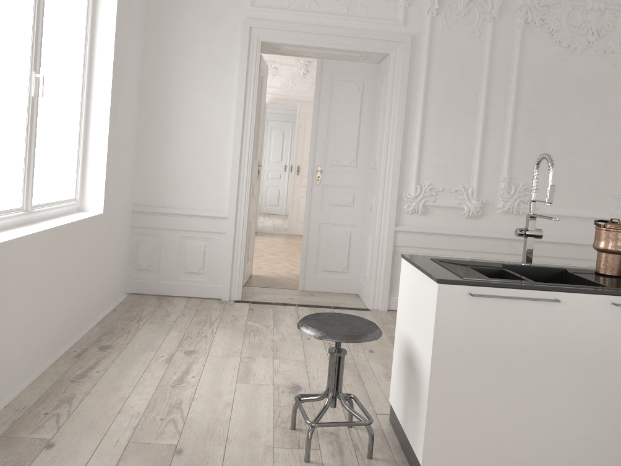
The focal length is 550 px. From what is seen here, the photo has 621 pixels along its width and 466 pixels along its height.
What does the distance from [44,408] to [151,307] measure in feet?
6.40

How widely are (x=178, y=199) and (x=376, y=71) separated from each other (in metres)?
2.40

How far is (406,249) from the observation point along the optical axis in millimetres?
5229

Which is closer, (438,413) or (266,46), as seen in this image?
(438,413)

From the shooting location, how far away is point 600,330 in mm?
2328

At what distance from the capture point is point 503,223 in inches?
208

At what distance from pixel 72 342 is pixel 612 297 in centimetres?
323

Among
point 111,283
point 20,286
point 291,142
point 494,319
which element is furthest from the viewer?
point 291,142

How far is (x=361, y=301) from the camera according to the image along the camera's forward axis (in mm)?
5540

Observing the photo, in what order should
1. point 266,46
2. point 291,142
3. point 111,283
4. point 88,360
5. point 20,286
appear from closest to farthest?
point 20,286
point 88,360
point 111,283
point 266,46
point 291,142

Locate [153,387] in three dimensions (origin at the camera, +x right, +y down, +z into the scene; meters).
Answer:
(-0.88, 0.86, 3.14)

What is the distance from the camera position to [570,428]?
7.79 ft

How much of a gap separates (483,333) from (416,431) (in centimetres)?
53

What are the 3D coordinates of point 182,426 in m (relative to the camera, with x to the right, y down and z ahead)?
(-0.62, 0.93, 2.72)

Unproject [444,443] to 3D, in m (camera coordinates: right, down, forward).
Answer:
(0.55, 0.87, 2.34)

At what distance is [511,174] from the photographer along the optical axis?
5220 millimetres

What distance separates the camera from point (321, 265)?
5.79m

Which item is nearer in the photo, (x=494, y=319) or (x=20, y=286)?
(x=494, y=319)

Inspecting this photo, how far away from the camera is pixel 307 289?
5798 millimetres

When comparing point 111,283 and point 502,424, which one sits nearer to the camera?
point 502,424

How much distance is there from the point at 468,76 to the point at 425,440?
3738mm

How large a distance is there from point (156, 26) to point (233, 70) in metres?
0.79

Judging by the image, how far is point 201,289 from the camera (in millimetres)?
5129
